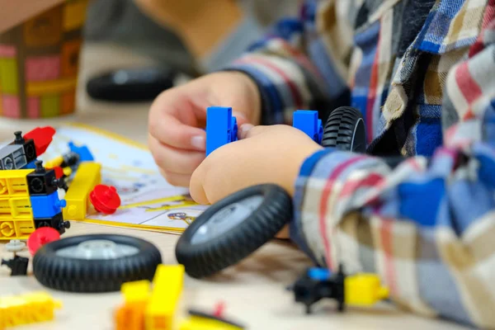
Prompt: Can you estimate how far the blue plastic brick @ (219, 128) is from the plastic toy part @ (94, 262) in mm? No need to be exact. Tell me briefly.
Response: About 164 mm.

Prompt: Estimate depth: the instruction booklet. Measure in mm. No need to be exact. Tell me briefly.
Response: That's 843 mm.

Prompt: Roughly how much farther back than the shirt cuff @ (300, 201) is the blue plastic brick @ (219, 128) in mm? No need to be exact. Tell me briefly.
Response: It's 99 mm deeper.

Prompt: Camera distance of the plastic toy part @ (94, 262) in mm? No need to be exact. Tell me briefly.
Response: It's 598 mm away.

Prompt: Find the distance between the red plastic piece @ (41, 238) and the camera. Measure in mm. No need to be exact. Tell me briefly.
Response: Roughly 657 mm.

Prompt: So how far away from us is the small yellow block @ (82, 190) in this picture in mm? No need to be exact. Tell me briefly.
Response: 760 mm, roughly.

